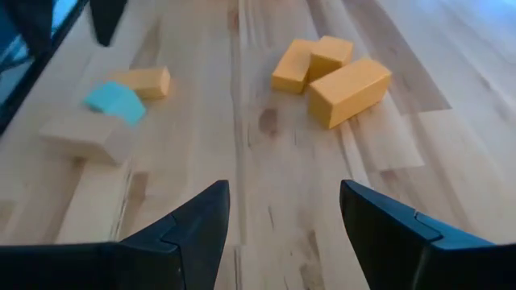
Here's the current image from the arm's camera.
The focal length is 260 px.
1. To get farther from the pale blue block @ (114,100), which way should the gripper slide sideways in the camera's view, right or left?
(1) left (2) right
(2)
2. Looking through the wrist camera, on which side of the gripper would you find the yellow block @ (348,89): left or right?
(1) right (2) left
(1)
3. Turning the picture a quarter turn counterclockwise, is the pale blue block @ (114,100) then above or below the yellow block @ (348,89)?
(1) below (2) above
(1)
